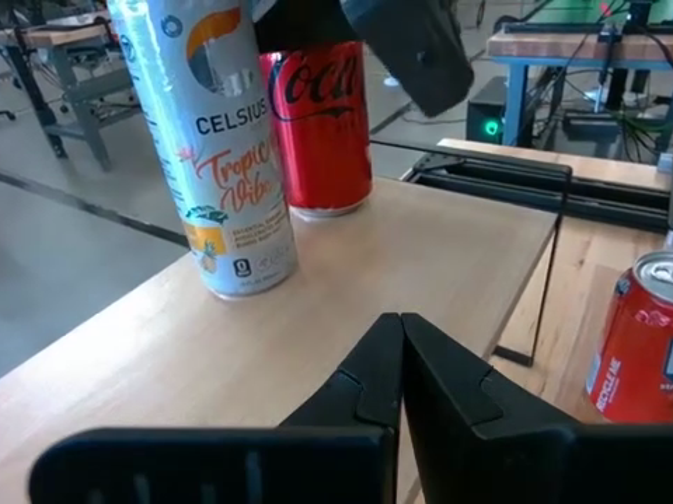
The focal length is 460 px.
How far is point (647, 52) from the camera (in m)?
1.286
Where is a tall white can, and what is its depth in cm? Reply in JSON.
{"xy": [187, 37], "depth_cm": 17.4}
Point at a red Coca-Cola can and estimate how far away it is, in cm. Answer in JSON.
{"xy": [316, 76], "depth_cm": 25.8}
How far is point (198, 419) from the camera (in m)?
0.191
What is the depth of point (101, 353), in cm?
22.8
